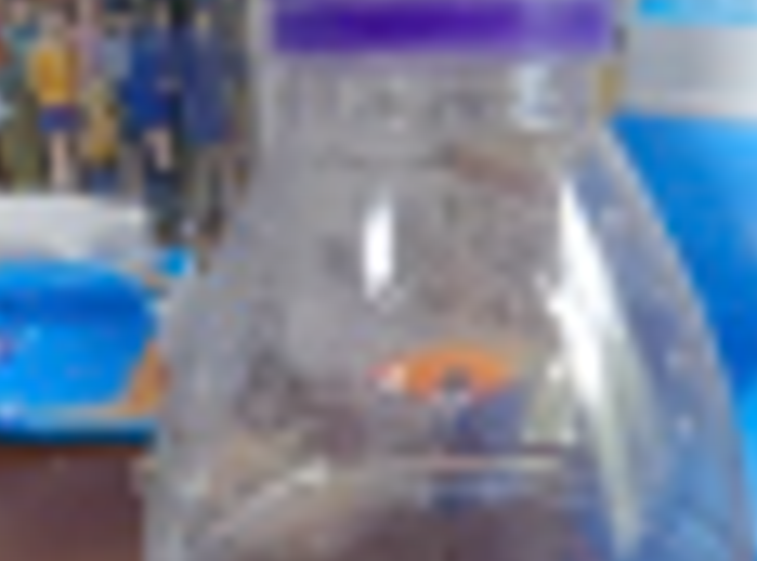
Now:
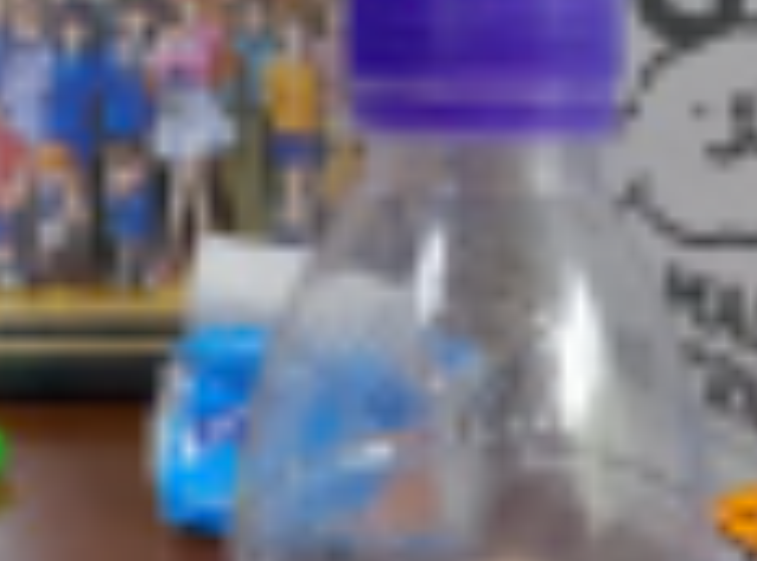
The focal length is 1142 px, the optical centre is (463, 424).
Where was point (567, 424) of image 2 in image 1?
moved
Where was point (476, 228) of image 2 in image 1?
moved
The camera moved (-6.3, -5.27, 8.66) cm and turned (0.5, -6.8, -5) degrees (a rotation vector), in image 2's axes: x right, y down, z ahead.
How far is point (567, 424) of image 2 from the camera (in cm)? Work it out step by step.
In image 1: it moved, so can't triangulate
Estimated depth ≈ 12.3 cm
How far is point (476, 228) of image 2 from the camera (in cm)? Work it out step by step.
In image 1: it moved, so can't triangulate
Estimated depth ≈ 12.4 cm
